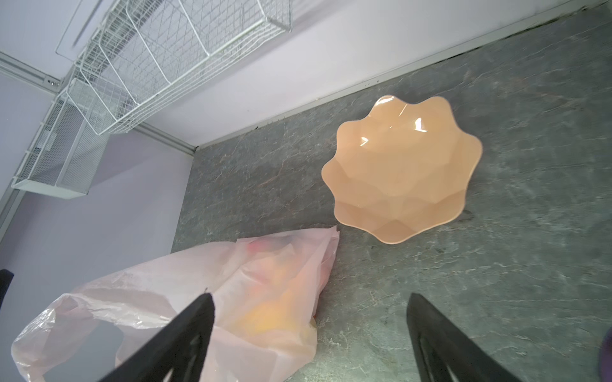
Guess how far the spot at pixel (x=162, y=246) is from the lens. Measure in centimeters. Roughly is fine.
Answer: About 78 cm.
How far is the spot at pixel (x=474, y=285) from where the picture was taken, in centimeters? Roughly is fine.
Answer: About 31 cm.
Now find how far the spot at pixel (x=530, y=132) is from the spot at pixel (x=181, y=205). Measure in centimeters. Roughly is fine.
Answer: About 101 cm.
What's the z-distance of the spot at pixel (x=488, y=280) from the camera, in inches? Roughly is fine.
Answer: About 12 in.
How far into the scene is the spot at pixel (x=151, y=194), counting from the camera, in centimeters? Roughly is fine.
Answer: About 78 cm.
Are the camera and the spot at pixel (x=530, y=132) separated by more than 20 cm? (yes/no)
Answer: Yes.
